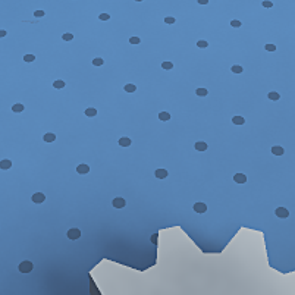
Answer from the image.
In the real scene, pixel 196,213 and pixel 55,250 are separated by 1.2 inches, point to point.
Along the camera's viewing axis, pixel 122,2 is 8.6 inches out.
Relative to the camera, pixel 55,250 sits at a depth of 6.6 inches.
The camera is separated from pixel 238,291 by 5.9 inches.
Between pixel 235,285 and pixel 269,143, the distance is 1.8 inches.
